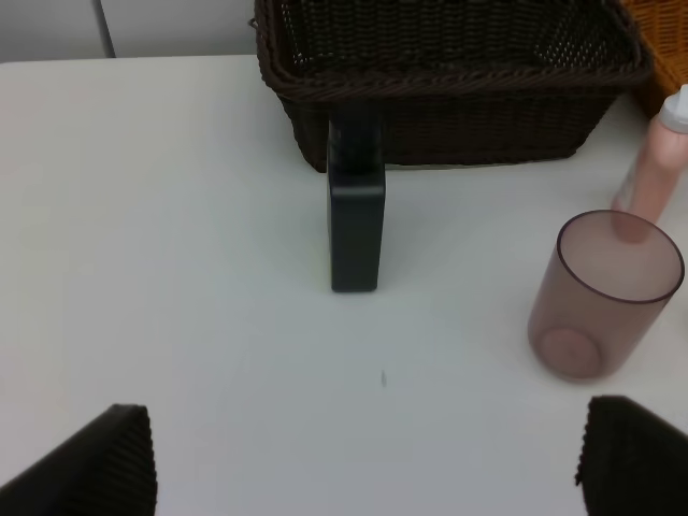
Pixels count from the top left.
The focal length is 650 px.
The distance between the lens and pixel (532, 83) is 46.5 centimeters.
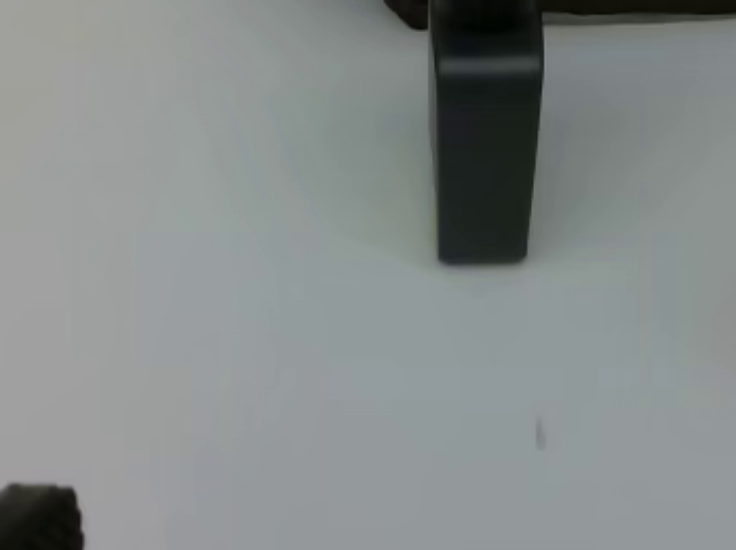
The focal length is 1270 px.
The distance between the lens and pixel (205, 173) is 49.4 centimeters.
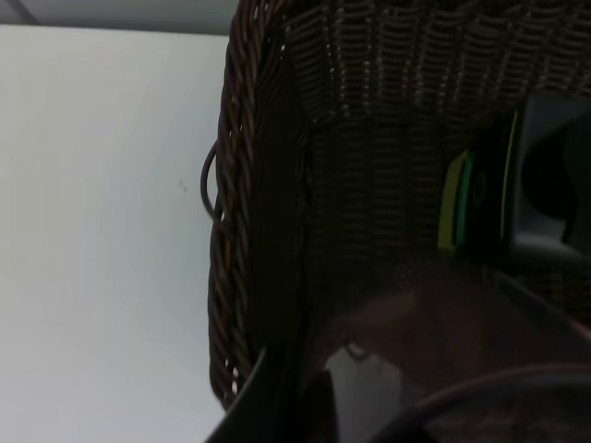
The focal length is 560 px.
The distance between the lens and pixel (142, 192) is 31.1 centimeters.
